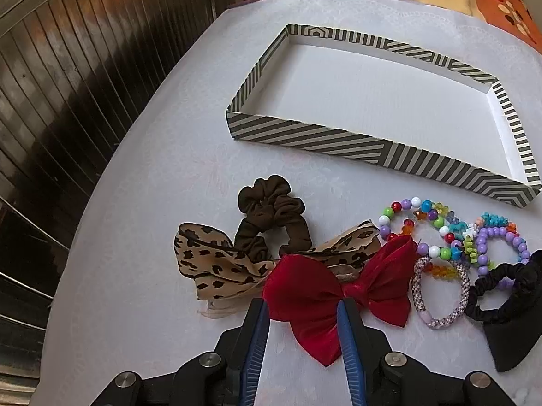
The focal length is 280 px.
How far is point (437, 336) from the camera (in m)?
0.19
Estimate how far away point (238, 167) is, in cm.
25.4
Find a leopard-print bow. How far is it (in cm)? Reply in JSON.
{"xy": [217, 267], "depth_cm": 17.7}
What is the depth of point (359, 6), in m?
0.37
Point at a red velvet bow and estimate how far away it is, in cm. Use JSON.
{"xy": [327, 296], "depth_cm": 17.9}
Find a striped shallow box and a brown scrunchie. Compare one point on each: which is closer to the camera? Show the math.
Striped shallow box: at (330, 142), depth ~ 24.6 cm
Brown scrunchie: at (269, 219), depth ~ 20.8 cm
Compare the depths: 20.8 < 24.6
Answer: brown scrunchie
